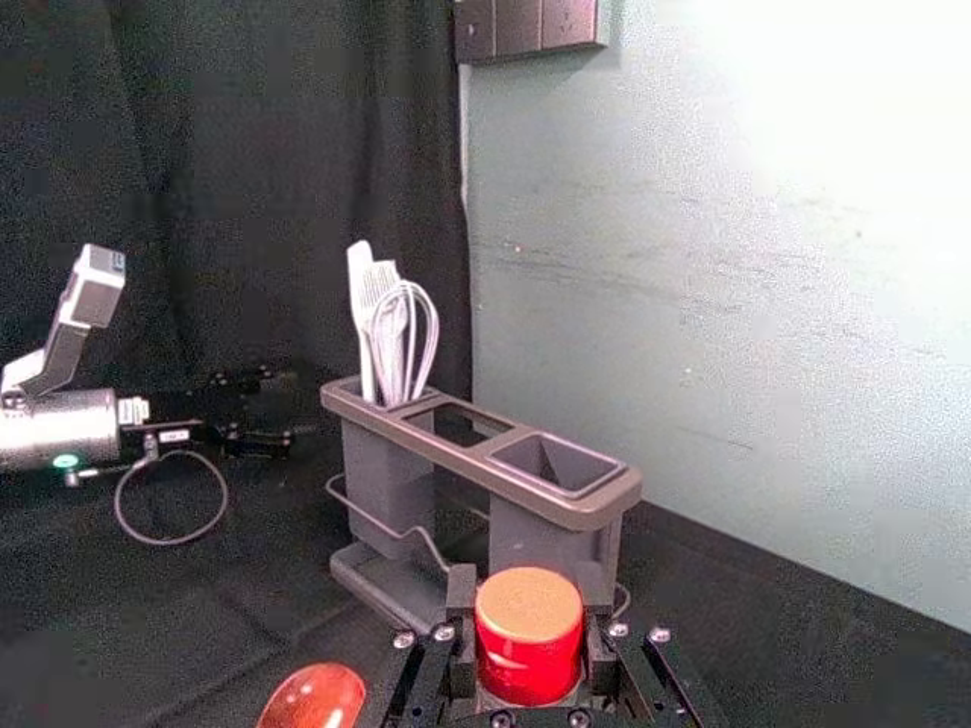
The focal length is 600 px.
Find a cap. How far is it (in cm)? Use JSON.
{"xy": [530, 634], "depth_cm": 13.1}
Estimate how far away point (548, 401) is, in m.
1.042
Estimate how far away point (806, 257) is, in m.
0.713
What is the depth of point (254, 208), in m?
0.913
